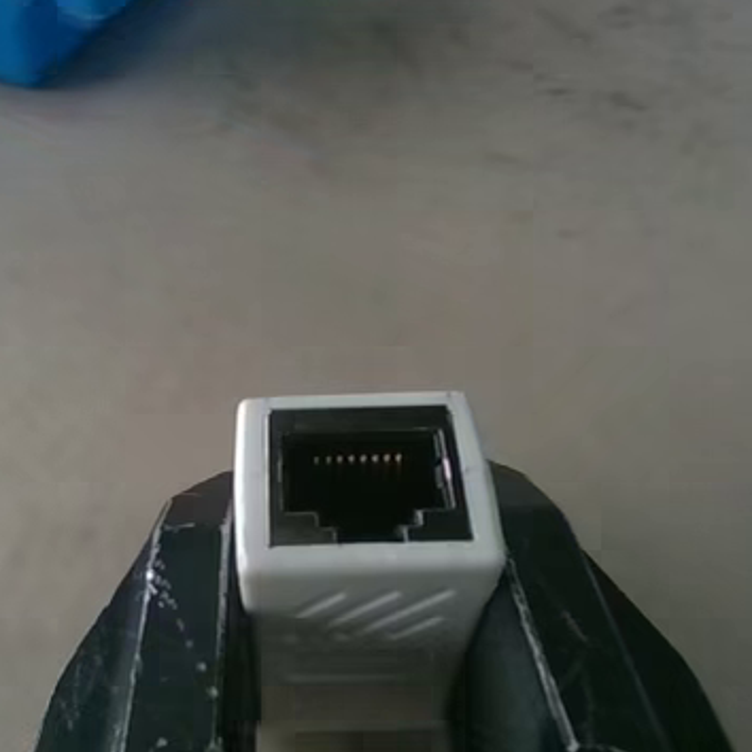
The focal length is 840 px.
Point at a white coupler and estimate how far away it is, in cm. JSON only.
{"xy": [366, 587], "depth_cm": 6.9}
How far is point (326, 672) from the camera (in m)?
0.075
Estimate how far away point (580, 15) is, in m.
0.201
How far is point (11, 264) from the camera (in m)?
0.143
